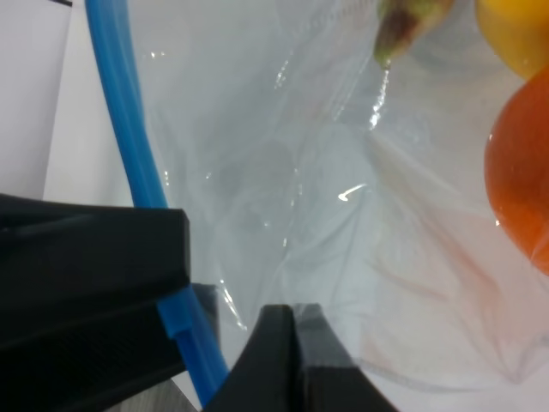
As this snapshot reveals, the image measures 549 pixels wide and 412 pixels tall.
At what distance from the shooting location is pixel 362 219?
290mm

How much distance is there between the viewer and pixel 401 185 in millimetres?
272

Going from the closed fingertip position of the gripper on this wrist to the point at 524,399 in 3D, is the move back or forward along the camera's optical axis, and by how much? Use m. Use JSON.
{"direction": "forward", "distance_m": 0.095}

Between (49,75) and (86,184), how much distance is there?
15.2 cm

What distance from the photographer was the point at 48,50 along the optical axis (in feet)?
2.004

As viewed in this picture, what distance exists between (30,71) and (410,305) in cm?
52.7

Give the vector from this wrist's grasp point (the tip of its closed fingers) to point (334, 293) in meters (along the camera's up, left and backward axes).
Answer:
(-0.018, -0.030, -0.178)

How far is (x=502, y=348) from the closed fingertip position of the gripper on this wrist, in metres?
0.142

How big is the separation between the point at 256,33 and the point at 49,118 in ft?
1.182

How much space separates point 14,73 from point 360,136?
0.462 meters

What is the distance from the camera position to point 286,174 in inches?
13.29

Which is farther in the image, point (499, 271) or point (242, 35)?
point (242, 35)

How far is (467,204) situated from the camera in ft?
0.797

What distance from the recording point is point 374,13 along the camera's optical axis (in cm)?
28.8

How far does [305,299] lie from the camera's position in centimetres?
31.1

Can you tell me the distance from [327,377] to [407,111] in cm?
21.4

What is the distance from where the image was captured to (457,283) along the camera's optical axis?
24.4 cm

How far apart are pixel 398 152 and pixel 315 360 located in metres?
0.203

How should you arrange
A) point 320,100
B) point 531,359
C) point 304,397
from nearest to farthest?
point 304,397, point 531,359, point 320,100

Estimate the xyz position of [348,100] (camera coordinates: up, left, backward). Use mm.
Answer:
(63, -44, -305)

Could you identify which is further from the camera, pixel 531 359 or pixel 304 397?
pixel 531 359

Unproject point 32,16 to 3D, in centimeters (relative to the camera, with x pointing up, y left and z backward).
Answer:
(21.8, 27.4, -59.5)

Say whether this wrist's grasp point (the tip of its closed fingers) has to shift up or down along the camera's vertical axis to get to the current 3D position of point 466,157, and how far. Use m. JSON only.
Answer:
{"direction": "up", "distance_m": 0.055}

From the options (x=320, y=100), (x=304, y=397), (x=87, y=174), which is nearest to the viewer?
(x=304, y=397)

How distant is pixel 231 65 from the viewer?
385 mm

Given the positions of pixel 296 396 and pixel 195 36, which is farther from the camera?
pixel 195 36

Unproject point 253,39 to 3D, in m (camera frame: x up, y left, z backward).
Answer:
(0.120, 0.014, -0.367)
